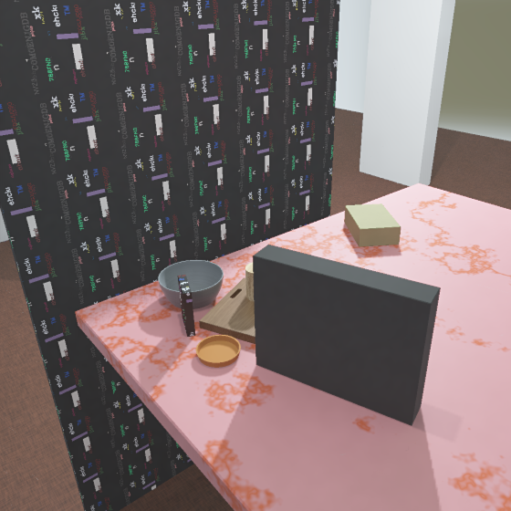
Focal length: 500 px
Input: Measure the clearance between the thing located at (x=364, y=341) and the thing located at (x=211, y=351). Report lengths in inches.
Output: 1.0 inches
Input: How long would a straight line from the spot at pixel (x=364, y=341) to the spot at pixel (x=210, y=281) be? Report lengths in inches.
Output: 14.1 inches
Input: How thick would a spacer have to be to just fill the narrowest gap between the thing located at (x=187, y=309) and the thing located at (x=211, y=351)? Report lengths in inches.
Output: 1.0 inches
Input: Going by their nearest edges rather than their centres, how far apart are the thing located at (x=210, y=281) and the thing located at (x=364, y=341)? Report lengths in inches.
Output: 5.5 inches
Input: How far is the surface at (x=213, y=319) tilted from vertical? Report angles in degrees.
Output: 88°
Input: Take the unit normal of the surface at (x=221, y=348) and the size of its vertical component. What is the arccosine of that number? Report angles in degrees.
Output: 0°
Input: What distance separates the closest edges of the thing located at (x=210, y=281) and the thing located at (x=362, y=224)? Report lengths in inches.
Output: 11.5 inches
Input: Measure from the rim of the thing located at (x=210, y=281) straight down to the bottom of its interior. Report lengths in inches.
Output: 1.5 inches
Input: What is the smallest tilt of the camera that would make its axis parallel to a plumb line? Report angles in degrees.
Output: 63°
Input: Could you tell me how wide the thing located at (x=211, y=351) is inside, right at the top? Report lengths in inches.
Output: 2.3 inches
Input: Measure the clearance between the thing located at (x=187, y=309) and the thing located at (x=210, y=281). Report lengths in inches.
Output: 0.2 inches
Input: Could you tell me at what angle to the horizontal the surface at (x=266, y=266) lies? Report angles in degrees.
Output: 90°
